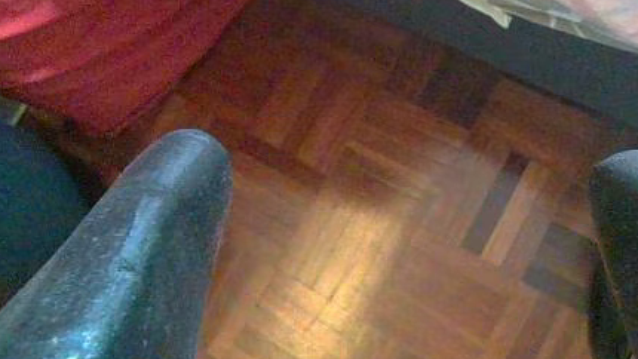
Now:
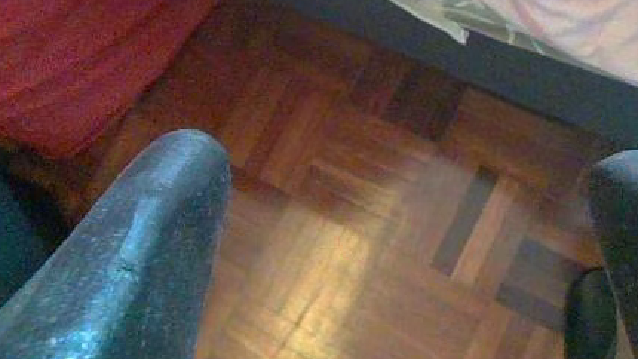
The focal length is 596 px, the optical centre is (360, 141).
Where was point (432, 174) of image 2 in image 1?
[463, 158]
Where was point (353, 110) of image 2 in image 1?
[388, 96]
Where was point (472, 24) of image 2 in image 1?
[515, 10]
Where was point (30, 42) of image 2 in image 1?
[87, 19]
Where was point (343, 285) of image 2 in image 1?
[375, 263]
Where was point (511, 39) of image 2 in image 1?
[552, 23]
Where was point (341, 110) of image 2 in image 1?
[376, 95]
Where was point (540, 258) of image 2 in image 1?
[568, 242]
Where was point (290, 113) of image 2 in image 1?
[326, 97]
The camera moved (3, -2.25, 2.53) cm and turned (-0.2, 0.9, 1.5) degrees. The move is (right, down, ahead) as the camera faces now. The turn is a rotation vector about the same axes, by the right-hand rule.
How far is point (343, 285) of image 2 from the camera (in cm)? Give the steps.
In image 1: (375, 263)
Lens distortion: small
Without the rotation = (375, 263) rotated by (0.2, -0.9, -1.5) degrees = (369, 260)
Parallax in x = 369 − 343 = 26 px
Pixels from centre = 369 − 360 = 9 px
Depth = (focal length × move right − pixels from centre × move ahead) / parallax = (596 × 3 − 9 × 2.53) / 26 = (1788 − 22.77) / 26 = 1765.23 / 26 = 67.9 cm
